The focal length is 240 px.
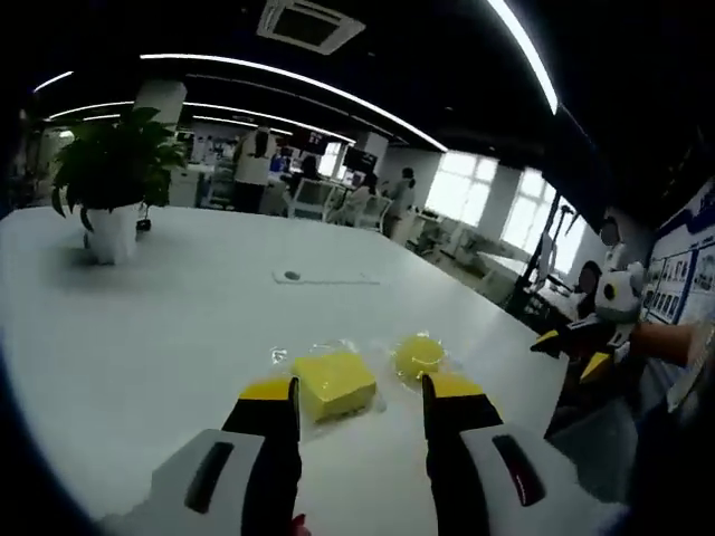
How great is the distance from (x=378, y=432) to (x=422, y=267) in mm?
814

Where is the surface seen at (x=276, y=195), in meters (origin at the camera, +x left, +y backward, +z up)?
(1.109, -2.845, 0.950)

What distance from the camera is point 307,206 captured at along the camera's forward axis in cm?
271.4

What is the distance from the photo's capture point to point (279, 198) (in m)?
2.890

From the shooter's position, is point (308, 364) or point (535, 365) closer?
point (308, 364)

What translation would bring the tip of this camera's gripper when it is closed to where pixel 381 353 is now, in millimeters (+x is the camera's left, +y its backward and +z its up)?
(-37, -268, -96)

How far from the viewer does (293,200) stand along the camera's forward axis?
2.566 metres

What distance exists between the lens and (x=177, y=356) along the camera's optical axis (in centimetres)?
22.9

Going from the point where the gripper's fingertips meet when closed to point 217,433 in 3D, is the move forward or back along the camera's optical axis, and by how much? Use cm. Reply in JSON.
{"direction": "back", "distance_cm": 7.1}

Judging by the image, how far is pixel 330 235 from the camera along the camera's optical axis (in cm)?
101.6

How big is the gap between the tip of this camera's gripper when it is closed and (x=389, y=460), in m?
0.187

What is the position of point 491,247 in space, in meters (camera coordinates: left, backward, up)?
(-2.769, -4.523, 0.462)

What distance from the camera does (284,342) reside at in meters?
0.344

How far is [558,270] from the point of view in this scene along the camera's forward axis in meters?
3.322

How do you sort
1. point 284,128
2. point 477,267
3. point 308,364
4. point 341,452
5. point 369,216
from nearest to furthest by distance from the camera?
point 341,452, point 308,364, point 369,216, point 477,267, point 284,128

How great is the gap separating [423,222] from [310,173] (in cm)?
303.4

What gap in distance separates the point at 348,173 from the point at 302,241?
334.2cm

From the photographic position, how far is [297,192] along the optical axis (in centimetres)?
253.0

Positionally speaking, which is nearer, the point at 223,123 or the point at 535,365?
the point at 535,365

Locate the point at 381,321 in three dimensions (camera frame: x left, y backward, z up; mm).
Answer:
(-42, -494, -111)

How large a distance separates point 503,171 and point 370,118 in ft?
11.470

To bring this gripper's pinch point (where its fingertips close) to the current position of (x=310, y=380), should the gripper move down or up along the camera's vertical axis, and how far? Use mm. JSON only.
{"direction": "down", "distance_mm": 77}

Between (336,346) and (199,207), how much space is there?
3.149 metres

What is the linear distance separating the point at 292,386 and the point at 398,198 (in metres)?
3.829

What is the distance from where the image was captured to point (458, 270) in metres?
4.478

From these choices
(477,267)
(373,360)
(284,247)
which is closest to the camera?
(373,360)

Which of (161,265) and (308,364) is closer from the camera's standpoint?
(308,364)
